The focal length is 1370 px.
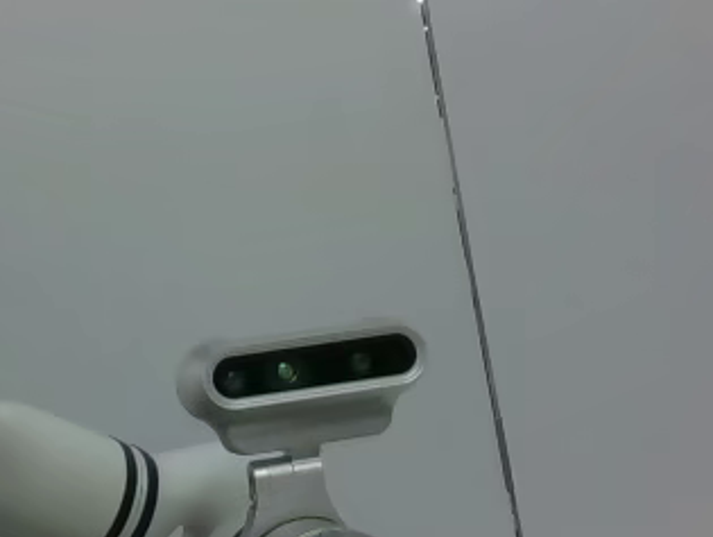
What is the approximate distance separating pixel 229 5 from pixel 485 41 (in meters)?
0.166

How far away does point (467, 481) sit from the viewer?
0.887 meters

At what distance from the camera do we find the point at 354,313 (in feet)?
2.907

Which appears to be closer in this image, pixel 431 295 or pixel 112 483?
pixel 112 483

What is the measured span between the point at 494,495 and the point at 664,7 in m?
0.329

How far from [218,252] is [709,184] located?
0.316m

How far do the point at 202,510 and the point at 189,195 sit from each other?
0.309m

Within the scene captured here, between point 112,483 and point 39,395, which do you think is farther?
point 39,395

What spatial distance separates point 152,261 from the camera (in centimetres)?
88.1

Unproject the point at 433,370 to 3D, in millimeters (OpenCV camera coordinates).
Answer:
(49, 66, 888)

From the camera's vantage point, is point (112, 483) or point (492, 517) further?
point (492, 517)

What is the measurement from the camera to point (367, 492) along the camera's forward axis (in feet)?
2.901

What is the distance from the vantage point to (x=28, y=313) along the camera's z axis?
2.877 feet

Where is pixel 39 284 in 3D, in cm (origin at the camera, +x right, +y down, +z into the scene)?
(-20.6, 1.0, 87.8)

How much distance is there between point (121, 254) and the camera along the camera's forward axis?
88.0 centimetres

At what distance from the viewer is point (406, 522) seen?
885mm

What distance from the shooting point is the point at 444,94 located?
89.1 centimetres

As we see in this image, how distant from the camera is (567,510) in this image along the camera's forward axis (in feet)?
2.918

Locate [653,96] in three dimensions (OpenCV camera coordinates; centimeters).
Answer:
(18.8, -11.0, 89.5)

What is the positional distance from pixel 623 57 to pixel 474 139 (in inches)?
4.22

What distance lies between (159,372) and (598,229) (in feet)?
0.973
